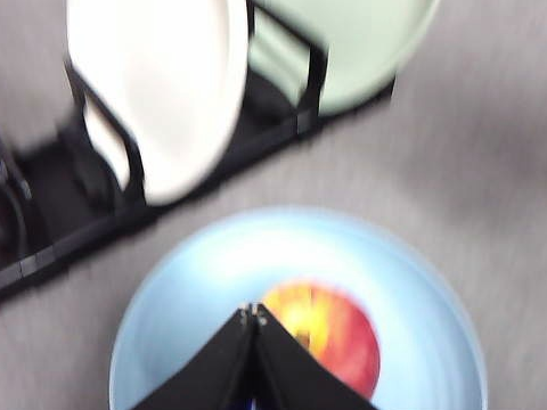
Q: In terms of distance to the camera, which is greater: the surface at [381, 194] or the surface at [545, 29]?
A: The surface at [545, 29]
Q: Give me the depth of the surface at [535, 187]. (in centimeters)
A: Approximately 39.6 cm
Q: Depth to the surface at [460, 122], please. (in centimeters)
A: Approximately 44.3 cm
